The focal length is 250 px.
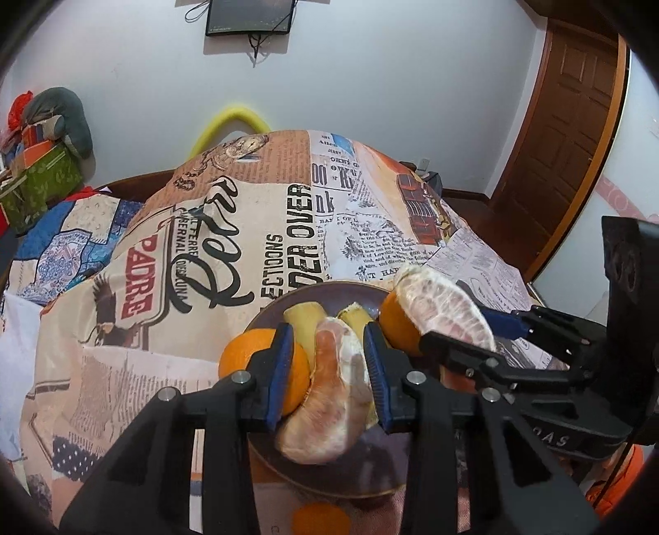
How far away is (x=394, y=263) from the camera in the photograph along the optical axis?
1.040ft

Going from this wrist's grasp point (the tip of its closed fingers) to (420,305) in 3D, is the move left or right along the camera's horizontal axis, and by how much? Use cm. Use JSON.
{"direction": "right", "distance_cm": 5.7}

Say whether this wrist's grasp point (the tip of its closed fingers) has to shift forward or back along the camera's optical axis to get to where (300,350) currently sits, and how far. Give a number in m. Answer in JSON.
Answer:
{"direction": "forward", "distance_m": 0.032}

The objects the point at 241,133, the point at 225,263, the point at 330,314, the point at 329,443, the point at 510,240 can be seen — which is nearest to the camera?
the point at 329,443

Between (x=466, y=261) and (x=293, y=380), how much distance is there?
12.46 inches

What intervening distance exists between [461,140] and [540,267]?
1.100 m

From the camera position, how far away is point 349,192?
0.459 meters

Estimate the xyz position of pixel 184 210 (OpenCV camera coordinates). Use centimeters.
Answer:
(-22.2, -8.5, 33.4)

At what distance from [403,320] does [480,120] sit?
2.004m

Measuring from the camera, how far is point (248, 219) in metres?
0.364

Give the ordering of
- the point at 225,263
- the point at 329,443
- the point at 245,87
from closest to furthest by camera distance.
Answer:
the point at 329,443 < the point at 225,263 < the point at 245,87

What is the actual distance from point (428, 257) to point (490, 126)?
1.943 m

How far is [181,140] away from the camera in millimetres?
1048

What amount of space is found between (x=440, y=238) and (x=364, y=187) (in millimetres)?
185

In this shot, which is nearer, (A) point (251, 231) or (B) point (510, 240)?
(A) point (251, 231)

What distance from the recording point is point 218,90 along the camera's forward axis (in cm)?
93.9

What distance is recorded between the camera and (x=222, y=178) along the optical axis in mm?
380

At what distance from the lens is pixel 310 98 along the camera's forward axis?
3.684ft

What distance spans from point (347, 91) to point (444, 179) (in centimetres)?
108.7

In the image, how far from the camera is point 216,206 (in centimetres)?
33.7

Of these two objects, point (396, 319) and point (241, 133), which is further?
point (241, 133)

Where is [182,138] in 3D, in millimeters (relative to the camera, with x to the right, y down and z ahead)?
(-775, -669, 1040)

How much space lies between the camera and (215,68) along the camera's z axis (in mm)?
851

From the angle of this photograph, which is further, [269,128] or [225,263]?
[269,128]

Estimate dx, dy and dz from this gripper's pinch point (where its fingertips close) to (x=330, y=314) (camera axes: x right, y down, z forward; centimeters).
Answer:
(0.0, 0.9, 9.4)

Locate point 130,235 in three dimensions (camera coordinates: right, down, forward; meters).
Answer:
(-0.363, -0.055, 0.354)

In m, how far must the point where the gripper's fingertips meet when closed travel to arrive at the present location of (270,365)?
0.050
